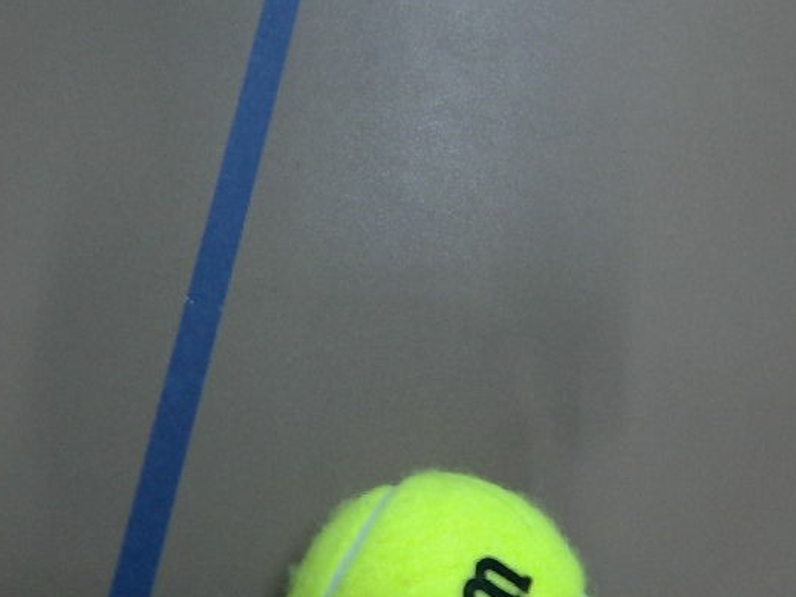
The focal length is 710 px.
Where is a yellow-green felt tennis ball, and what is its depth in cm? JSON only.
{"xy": [438, 551], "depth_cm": 13.8}
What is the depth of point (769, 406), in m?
0.216
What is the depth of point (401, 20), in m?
0.217
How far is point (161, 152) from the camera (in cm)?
19.8
